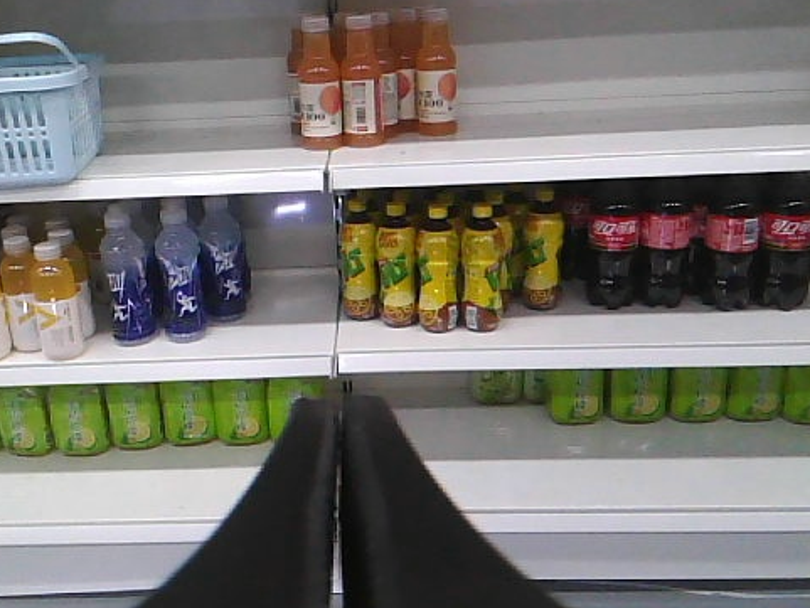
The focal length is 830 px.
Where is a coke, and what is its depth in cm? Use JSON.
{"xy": [613, 221], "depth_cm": 132.7}
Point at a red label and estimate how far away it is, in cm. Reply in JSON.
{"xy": [788, 233], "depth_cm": 129.0}
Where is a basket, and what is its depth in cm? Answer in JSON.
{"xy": [22, 115], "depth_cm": 112.8}
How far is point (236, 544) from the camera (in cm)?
7.9
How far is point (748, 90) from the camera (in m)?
1.44
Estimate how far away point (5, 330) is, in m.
1.33
